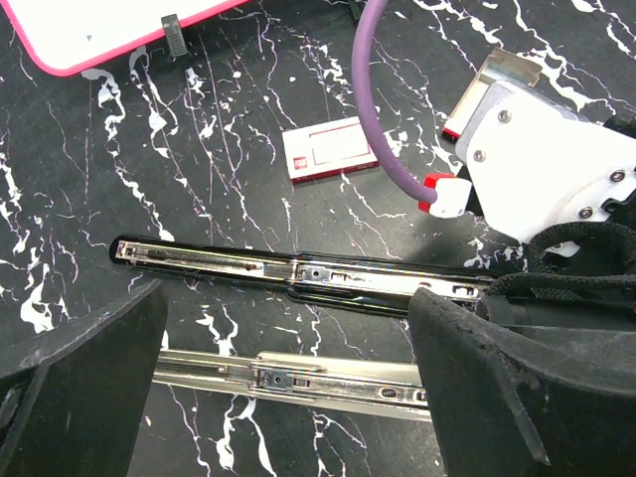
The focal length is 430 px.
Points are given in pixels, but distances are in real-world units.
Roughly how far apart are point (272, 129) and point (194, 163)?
7.1 centimetres

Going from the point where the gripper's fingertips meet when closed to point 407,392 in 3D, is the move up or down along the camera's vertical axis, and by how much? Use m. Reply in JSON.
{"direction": "down", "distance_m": 0.077}

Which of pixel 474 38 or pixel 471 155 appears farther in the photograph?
pixel 474 38

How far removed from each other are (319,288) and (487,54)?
0.738 ft

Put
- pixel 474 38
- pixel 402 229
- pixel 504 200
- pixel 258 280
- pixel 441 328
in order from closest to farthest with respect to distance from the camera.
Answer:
pixel 441 328 → pixel 504 200 → pixel 258 280 → pixel 402 229 → pixel 474 38

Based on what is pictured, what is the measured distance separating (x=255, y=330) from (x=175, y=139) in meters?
0.174

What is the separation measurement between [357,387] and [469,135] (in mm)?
166

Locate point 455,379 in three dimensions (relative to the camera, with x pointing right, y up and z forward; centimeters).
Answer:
(3.4, -3.5, 10.8)

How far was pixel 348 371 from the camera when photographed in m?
0.291

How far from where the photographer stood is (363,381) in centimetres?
27.9

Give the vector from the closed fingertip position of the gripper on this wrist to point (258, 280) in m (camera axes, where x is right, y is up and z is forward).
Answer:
(-0.030, -0.010, 0.148)

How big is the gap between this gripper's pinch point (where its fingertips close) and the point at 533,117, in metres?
0.128

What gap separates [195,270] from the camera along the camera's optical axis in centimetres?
30.3

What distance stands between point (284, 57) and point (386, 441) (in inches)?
12.08

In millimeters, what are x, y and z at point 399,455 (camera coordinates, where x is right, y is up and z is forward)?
(54, -144, 286)

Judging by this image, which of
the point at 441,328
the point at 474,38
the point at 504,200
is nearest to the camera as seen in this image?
the point at 441,328

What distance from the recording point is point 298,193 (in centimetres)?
33.4

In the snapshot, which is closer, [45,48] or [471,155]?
[471,155]

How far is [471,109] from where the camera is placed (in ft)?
1.075

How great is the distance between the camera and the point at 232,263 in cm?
30.1

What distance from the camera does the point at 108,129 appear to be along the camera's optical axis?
1.204 ft

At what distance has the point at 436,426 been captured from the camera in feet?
0.401

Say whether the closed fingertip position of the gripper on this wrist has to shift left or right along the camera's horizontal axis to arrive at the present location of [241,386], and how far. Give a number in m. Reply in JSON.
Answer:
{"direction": "left", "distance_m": 0.039}

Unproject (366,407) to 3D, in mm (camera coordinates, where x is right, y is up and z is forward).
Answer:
(31, -112, 284)

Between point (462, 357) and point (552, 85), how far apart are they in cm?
30.0

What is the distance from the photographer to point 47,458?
0.246 ft

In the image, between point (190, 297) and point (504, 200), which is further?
point (190, 297)
